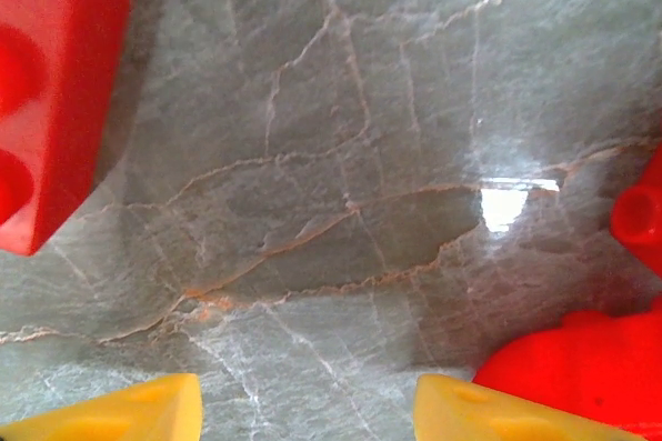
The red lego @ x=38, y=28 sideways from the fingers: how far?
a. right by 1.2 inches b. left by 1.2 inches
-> b
